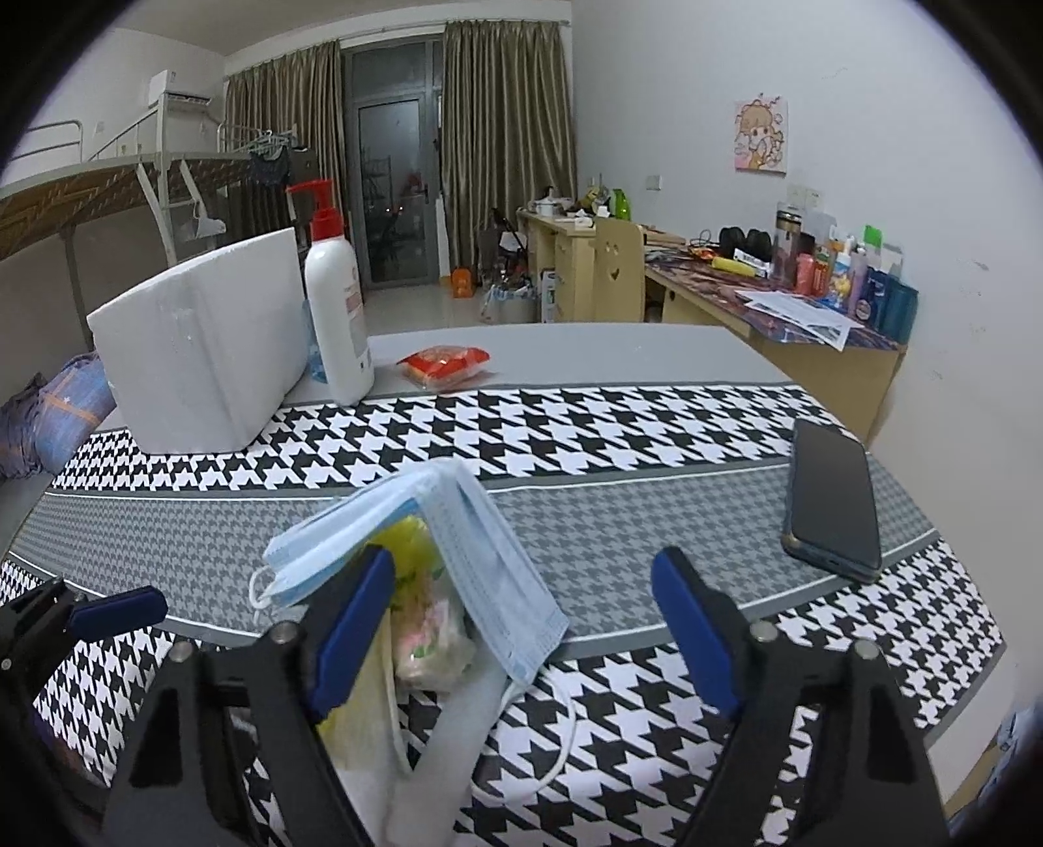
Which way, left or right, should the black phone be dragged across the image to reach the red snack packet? left
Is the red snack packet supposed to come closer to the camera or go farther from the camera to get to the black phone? closer
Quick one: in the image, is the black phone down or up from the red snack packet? down
